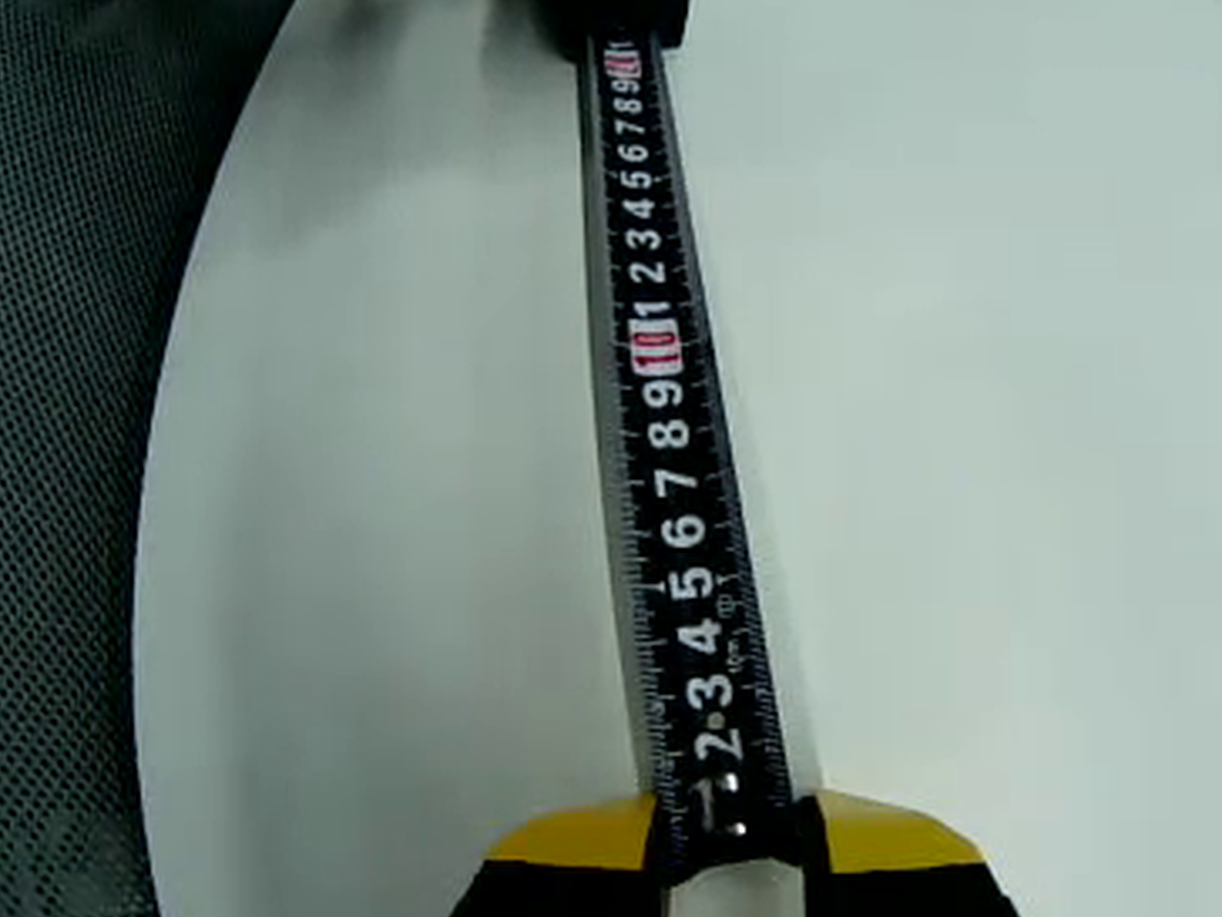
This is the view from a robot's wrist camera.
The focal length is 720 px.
Is the tape measure at x=683, y=579 small enough across to fit a 5 cm opening?
A) No B) Yes
B
